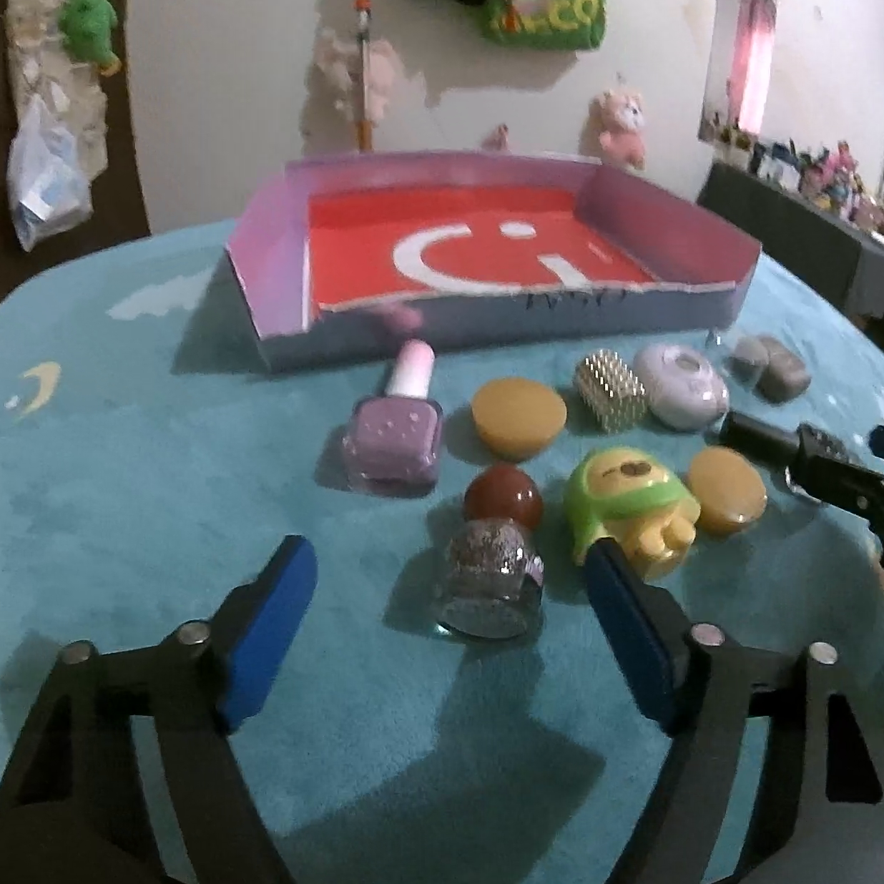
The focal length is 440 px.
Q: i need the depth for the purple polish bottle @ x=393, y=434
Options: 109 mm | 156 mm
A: 156 mm
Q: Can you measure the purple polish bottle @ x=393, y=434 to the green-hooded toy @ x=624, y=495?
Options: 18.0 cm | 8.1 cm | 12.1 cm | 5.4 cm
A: 8.1 cm
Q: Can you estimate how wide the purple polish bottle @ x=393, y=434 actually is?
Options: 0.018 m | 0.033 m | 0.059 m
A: 0.033 m
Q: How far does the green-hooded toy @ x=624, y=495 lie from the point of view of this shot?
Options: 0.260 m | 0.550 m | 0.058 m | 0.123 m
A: 0.123 m
